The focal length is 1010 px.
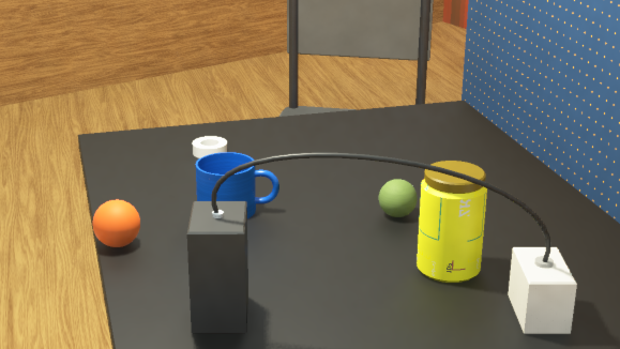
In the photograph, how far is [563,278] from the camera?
1.201 m

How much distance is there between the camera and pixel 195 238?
1.160 meters

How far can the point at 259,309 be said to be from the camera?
4.149 ft

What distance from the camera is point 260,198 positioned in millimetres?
1517

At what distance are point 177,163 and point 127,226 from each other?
1.082 feet

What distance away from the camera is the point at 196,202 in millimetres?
1232

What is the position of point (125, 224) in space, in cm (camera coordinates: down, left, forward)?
(6.9, 25.4, 138.2)

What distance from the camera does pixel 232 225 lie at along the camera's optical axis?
1.176 metres

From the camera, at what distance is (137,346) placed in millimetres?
1185

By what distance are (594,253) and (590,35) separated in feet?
1.105

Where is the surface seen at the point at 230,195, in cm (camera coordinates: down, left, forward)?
(3.1, 11.6, 147.4)

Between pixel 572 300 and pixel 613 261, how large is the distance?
0.717 feet

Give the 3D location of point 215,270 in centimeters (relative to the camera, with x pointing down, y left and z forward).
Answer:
(11.2, 11.0, 117.7)

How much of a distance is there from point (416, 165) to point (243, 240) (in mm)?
215

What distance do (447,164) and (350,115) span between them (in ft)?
1.998

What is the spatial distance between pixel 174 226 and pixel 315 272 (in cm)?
24.7

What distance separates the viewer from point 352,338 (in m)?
1.207

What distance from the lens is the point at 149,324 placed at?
1.228 m
